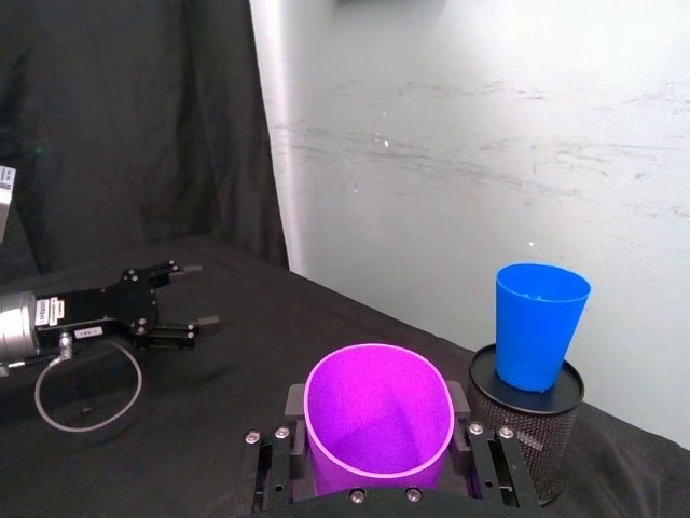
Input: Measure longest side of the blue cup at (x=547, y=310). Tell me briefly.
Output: The object referred to as the blue cup at (x=547, y=310) is roughly 9.5 cm long.
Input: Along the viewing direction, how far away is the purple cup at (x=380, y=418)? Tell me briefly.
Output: The purple cup at (x=380, y=418) sits 17.1 cm from the camera.
